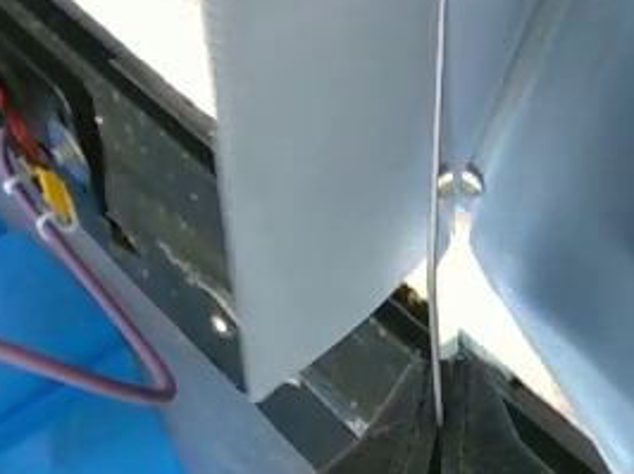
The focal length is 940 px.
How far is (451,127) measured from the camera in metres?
0.160

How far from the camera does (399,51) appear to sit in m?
0.135

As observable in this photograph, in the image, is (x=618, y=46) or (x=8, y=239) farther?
(x=8, y=239)

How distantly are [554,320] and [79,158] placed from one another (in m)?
0.272

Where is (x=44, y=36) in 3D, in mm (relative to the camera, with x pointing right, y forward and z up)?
(-104, 389, 78)

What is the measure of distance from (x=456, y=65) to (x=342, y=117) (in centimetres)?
2.4

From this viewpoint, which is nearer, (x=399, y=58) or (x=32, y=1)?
(x=399, y=58)

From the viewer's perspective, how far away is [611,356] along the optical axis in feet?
0.542

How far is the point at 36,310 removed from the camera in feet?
1.796

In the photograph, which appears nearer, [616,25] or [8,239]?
[616,25]

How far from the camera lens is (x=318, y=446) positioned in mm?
367

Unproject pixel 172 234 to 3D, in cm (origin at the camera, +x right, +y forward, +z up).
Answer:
(-5.5, 38.5, 0.1)

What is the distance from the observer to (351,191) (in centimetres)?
15.1

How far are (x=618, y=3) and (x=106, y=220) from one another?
332 millimetres

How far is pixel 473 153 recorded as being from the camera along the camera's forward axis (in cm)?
17.0

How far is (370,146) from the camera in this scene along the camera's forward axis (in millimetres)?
145

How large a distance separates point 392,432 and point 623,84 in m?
0.066
